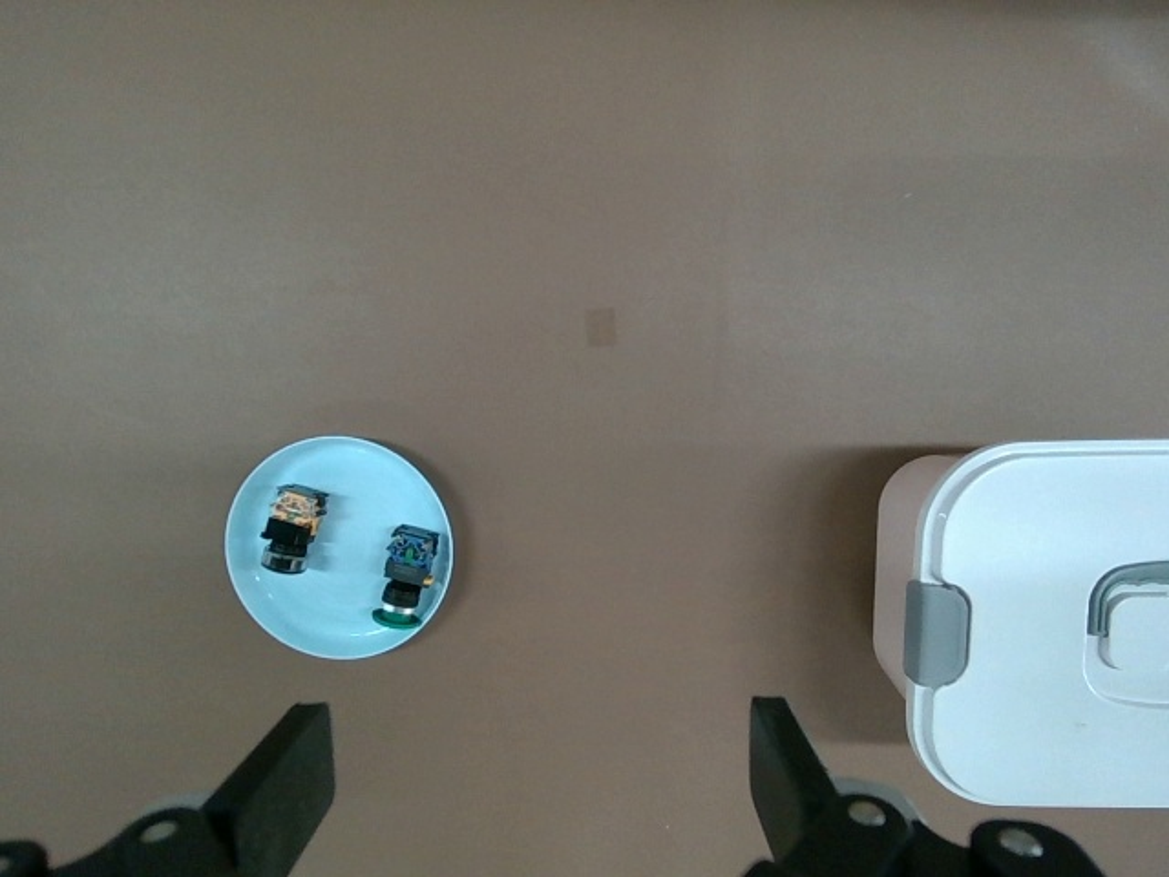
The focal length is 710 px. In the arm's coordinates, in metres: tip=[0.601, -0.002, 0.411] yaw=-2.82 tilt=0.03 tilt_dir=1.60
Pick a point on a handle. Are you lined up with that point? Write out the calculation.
Handle: at (1100, 600)
Spot straight below the gripper: (583, 463)
Gap right in the image ~ 0.323 m
Gap up in the image ~ -0.070 m
Image right, in the arm's axes = (cos(yaw), sin(yaw)) = (cos(-2.82), sin(-2.82)) = (-0.949, -0.316)
Image up, in the arm's axes = (-sin(yaw), cos(yaw)) = (0.316, -0.949)
Move = gap right * image right + gap up * image up = 0.323 * (-0.949, -0.316) + (-0.070) * (0.316, -0.949) = (-0.329, -0.036) m
Goal = tip + move = (0.601, -0.002) + (-0.329, -0.036) = (0.272, -0.038) m
Distance to move = sqrt((-0.329)**2 + (-0.036)**2) = 0.331 m
Lined up (within 0.02 m)? 0.331 >= 0.02, so no
